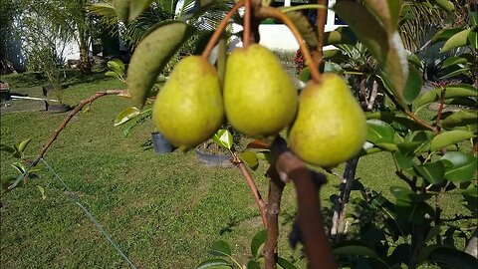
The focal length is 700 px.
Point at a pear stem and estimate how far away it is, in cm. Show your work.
Position in the image: (296, 35)
Edges: (270, 7), (320, 80)
Span in pixels = sqrt((320 - 270)^2 + (80 - 7)^2) = 88 px
Actual span ≈ 7.0 cm
Depth = focal length * actual span / span in pixels = 700 * 7.0 / 88 = 55.7 cm
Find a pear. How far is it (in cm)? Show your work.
Position in the image: (328, 124)
Edges: (322, 166), (334, 74)
Span in pixels = sqrt((334 - 322)^2 + (166 - 74)^2) = 93 px
Actual span ≈ 7.3 cm
Depth = focal length * actual span / span in pixels = 700 * 7.3 / 93 = 54.9 cm
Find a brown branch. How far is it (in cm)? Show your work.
Position in the image: (71, 117)
Edges: (32, 161), (126, 90)
Span in pixels = sqrt((126 - 32)^2 + (161 - 90)^2) = 118 px
Actual span ≈ 21.0 cm
Depth = focal length * actual span / span in pixels = 700 * 21.0 / 118 = 124.6 cm
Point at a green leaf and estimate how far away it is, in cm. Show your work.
Position in the image: (154, 58)
Edges: (130, 94), (178, 21)
Span in pixels = sqrt((178 - 130)^2 + (94 - 21)^2) = 87 px
Actual span ≈ 8.0 cm
Depth = focal length * actual span / span in pixels = 700 * 8.0 / 87 = 64.4 cm
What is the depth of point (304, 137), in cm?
54.4
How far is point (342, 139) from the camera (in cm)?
54.3
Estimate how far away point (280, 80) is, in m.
0.546
